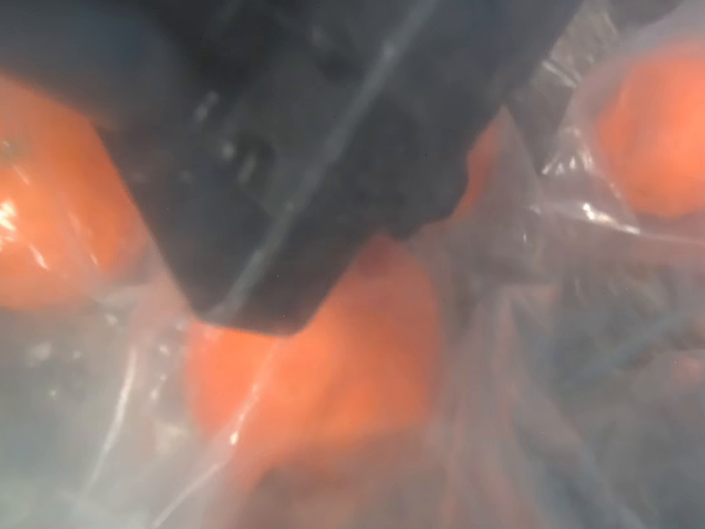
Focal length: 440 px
the surface at (445, 493) distance from lens:
15cm.
the surface at (170, 43) distance from viewpoint:
5cm.
real distance the surface at (653, 98) to the surface at (445, 493):
16cm.
the surface at (30, 444) camera range:
15cm.
distance from camera to the surface at (479, 472):
16cm.
lens-to-surface at (653, 98) distance:
17cm.
line length the surface at (30, 444) to the surface at (479, 472):
15cm.
the surface at (24, 370) distance to camera:
15cm.
